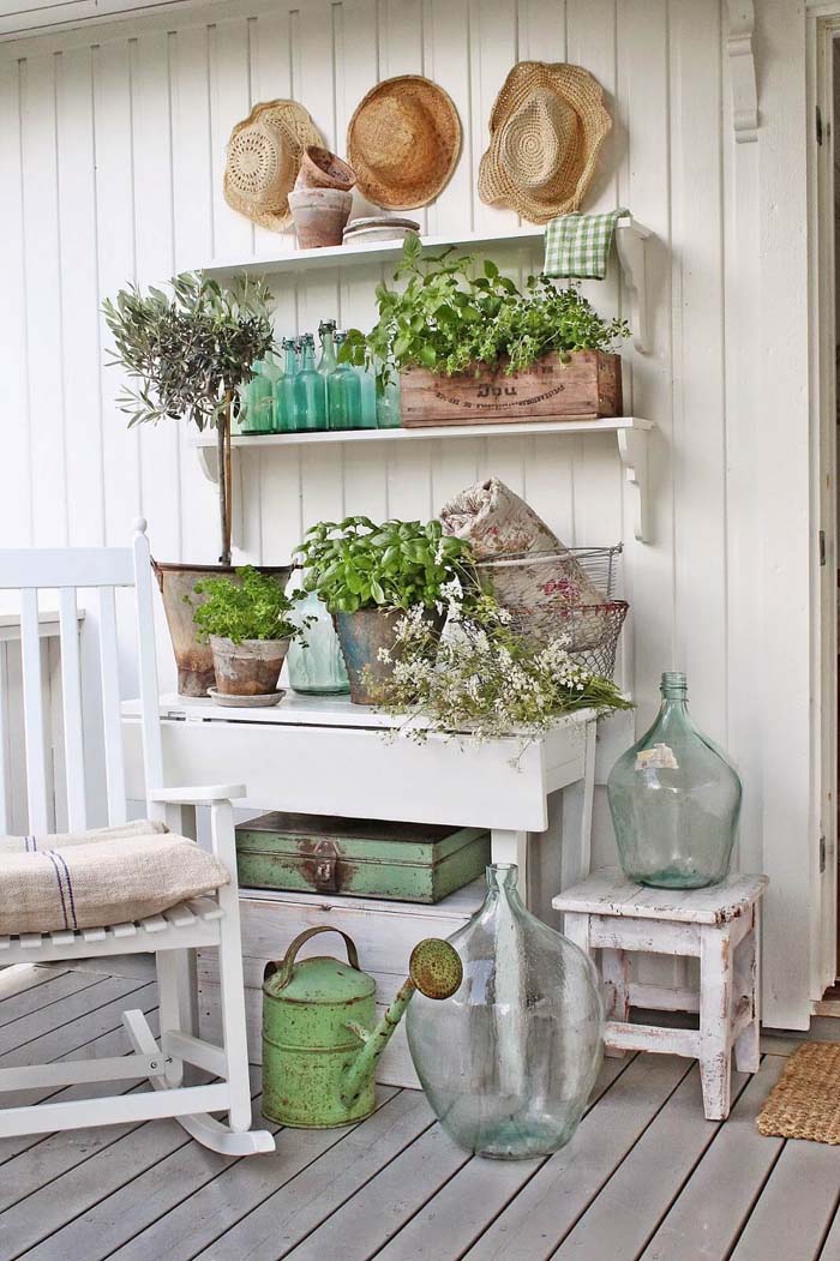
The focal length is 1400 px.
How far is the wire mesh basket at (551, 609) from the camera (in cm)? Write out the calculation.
Endpoints: (480, 576), (617, 576)
Physical size ≈ 26.5 cm
Size in the image = 617 - 480 = 137 px
Distance = focal length * physical size / size in the image = 1400 * 26.5 / 137 = 270.8 cm
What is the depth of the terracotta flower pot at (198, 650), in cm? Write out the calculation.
Endpoints: (152, 568), (293, 568)
Physical size ≈ 29.9 cm
Size in the image = 293 - 152 = 141 px
Distance = focal length * physical size / size in the image = 1400 * 29.9 / 141 = 296.9 cm
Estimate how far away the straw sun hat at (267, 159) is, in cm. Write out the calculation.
Endpoints: (293, 100), (244, 219)
Physical size ≈ 29.3 cm
Size in the image = sqrt((293 - 244)^2 + (219 - 100)^2) = 129 px
Distance = focal length * physical size / size in the image = 1400 * 29.3 / 129 = 318.0 cm
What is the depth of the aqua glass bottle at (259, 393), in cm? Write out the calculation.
Endpoints: (258, 361), (258, 434)
Physical size ≈ 16.4 cm
Size in the image = 434 - 361 = 73 px
Distance = focal length * physical size / size in the image = 1400 * 16.4 / 73 = 314.5 cm
